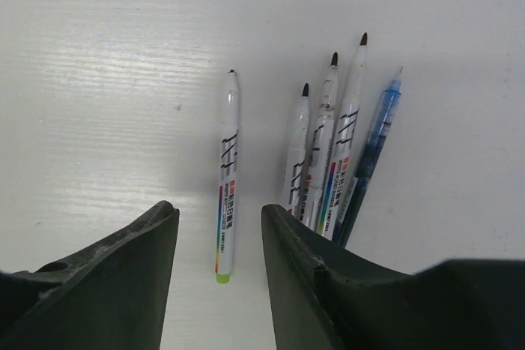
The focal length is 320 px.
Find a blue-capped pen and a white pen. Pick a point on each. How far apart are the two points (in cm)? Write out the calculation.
Blue-capped pen: pixel (383, 117), depth ≈ 18.5 cm
White pen: pixel (229, 117), depth ≈ 18.5 cm
Offset across the image ≈ 8.9 cm
Depth offset = 18.5 − 18.5 = 0.0 cm
Straight-line distance = √(offset across the image² + depth offset²) = √(8.9² + 0.0²) = 8.9 cm
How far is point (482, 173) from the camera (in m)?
0.199
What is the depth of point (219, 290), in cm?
21.7
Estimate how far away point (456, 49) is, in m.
0.181
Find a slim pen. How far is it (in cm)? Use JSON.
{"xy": [348, 113], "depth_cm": 18.3}
